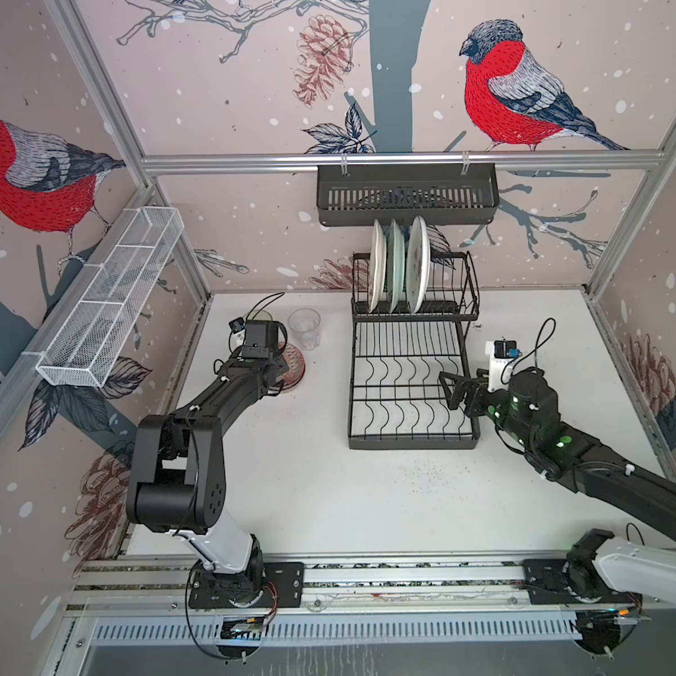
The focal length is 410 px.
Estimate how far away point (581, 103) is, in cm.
87.7
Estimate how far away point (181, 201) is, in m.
1.048
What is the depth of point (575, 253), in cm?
118.3
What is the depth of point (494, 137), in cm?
94.1
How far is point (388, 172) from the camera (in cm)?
94.2
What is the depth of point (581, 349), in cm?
108.8
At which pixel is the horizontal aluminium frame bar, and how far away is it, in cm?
(150, 162), 94.4 cm
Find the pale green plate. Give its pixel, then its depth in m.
(395, 252), 0.780 m
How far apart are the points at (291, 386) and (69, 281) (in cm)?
47.3
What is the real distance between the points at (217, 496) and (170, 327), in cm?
82.1
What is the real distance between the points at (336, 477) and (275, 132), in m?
0.775
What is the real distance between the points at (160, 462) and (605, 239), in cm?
118.0
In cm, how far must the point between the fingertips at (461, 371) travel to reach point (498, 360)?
11.5
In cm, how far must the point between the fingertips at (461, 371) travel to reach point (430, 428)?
18.3
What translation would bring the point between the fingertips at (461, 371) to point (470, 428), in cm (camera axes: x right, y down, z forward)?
4.3, 14.2, 11.5
